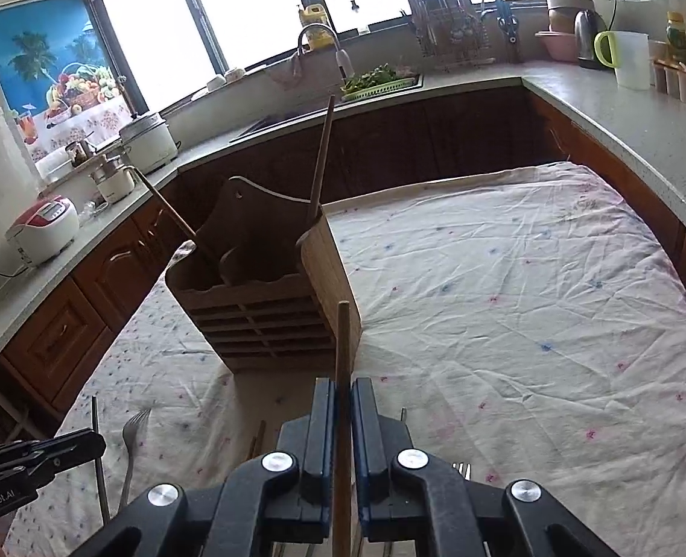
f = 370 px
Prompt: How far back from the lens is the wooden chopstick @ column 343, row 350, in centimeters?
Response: 13.4

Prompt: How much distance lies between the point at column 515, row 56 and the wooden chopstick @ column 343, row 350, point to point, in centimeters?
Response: 162.6

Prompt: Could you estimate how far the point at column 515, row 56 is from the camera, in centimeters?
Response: 122.9

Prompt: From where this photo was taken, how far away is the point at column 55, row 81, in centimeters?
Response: 141.2

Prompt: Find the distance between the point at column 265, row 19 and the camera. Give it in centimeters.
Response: 167.0

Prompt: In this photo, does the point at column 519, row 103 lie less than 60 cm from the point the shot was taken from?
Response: no

